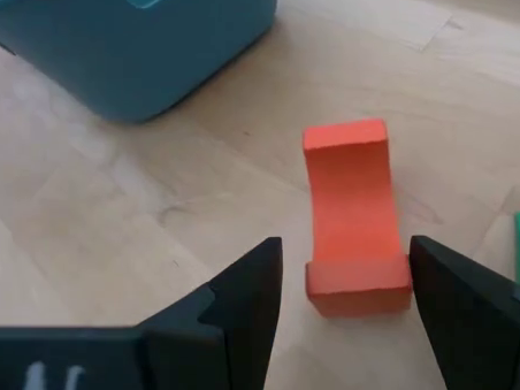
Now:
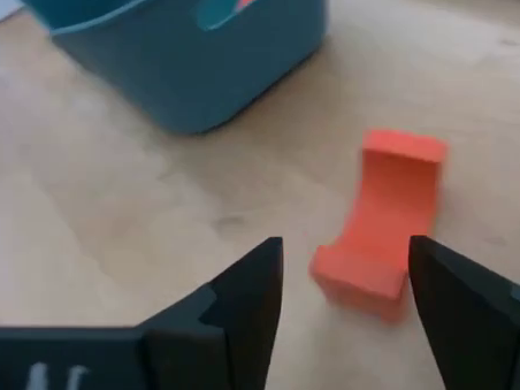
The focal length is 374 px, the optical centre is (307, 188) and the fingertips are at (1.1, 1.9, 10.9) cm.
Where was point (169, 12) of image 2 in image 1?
out of view
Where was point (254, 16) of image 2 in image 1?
out of view
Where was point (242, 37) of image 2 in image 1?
[180, 17]
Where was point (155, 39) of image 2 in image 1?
[80, 17]
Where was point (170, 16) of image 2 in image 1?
out of view
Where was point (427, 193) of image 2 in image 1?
[383, 180]
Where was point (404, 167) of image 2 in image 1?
[357, 155]
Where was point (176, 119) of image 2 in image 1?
[112, 105]
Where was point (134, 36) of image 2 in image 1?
[54, 12]
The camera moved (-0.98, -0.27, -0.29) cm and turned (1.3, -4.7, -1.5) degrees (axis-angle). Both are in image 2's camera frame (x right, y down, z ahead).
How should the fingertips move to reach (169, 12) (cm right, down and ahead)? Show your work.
Match in image 1: out of view, so can't triangulate
Depth ≈ 13.5 cm
Right of the camera = (x − centre x) × depth / focal length = (169 − 307) × 13.5 / 374 = -5.0 cm
Down from the camera = (y − centre y) × depth / focal length = (12 − 188) × 13.5 / 374 = -6.4 cm
Offset = (right, down, depth) − fingertips = (-5.0, -6.4, 13.5) − (1.1, 1.9, 10.9) = (-6.1, -8.3, 2.6) cm
Between the fingers? no
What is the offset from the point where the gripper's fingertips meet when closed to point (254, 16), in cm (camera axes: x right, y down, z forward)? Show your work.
Match in image 1: out of view, so can't triangulate
Depth ≈ 16.3 cm
Right of the camera = (x − centre x) × depth / focal length = (254 − 307) × 16.3 / 374 = -2.3 cm
Down from the camera = (y − centre y) × depth / focal length = (16 − 188) × 16.3 / 374 = -7.5 cm
Offset = (right, down, depth) − fingertips = (-2.3, -7.5, 16.3) − (1.1, 1.9, 10.9) = (-3.4, -9.4, 5.4) cm
Between the fingers? no
